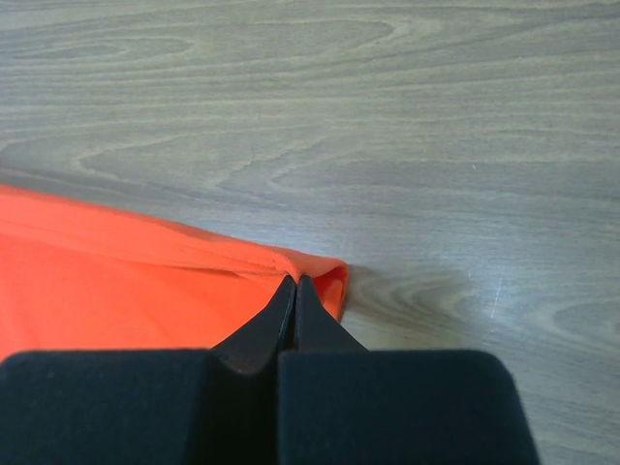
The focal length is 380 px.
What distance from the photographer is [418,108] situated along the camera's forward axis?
0.731 feet

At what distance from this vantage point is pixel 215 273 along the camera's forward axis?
0.24m

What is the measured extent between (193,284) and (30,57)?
0.921 ft

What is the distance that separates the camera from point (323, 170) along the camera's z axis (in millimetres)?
235

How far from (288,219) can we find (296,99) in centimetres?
8.0

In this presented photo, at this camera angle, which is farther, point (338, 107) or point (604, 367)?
point (338, 107)

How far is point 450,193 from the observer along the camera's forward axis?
209mm

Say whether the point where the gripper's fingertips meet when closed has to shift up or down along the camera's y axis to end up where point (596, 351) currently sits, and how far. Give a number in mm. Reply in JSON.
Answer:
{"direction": "down", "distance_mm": 35}

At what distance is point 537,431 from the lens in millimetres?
179

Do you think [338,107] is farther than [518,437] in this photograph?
Yes

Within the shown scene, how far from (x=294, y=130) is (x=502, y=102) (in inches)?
4.78

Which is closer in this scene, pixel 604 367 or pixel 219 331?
pixel 604 367

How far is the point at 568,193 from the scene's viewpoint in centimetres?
19.1

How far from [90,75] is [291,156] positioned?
0.20 m

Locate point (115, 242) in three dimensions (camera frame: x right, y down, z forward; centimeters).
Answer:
(-13.6, 0.5, 26.3)

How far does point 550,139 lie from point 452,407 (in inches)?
8.34

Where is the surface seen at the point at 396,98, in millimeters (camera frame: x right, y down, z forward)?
(51, -82, 228)

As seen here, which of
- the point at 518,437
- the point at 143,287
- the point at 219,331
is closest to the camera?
the point at 518,437

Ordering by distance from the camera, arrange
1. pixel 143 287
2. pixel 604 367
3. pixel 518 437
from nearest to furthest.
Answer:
1. pixel 518 437
2. pixel 604 367
3. pixel 143 287

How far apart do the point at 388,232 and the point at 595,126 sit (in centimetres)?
11.7

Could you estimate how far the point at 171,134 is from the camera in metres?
0.28

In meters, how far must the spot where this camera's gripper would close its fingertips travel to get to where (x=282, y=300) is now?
0.03

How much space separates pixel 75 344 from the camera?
0.882 ft

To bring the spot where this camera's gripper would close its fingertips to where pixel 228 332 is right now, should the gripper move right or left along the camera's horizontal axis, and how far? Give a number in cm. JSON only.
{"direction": "left", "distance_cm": 4.6}

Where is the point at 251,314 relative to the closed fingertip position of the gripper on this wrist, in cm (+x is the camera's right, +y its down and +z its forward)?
(-3.1, 2.8, 7.8)

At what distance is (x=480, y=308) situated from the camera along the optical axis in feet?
0.64

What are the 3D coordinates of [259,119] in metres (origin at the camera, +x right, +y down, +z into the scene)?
(-0.035, -0.077, 0.256)
